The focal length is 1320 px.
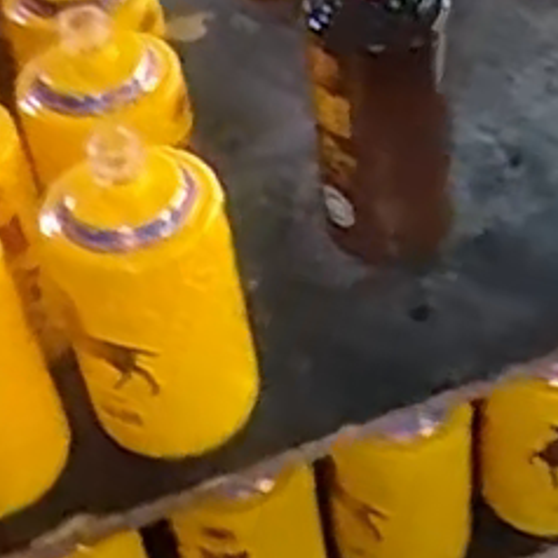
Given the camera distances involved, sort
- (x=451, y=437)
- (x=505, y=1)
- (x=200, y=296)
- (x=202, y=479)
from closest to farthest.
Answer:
(x=200, y=296) → (x=202, y=479) → (x=451, y=437) → (x=505, y=1)

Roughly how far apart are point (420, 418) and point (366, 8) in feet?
0.77

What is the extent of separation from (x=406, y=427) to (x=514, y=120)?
25.4 centimetres

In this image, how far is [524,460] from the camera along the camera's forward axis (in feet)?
2.77

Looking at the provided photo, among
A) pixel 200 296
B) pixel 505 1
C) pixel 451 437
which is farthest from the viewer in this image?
pixel 505 1

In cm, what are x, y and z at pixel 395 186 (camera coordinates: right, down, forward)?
(7.3, -5.8, 82.8)

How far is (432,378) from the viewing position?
74.3 cm

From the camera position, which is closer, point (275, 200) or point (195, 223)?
point (195, 223)

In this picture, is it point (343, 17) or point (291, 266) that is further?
point (291, 266)

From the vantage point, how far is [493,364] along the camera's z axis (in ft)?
2.43

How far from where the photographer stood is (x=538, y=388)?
792 millimetres

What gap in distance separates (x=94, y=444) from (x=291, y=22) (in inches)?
15.42

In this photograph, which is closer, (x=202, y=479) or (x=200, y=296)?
(x=200, y=296)

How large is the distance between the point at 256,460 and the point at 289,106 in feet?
1.17

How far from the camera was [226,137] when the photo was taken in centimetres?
89.5

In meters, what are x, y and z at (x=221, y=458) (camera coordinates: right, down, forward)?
(-0.031, 0.097, 0.718)

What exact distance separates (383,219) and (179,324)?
0.725 feet

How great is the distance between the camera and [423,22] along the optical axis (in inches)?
29.01

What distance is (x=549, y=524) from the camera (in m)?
0.89

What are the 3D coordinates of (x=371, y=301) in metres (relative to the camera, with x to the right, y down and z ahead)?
(0.056, 0.013, 0.797)

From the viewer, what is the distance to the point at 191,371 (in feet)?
2.17

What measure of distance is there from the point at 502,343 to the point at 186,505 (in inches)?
8.00

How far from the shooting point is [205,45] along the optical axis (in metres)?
1.05
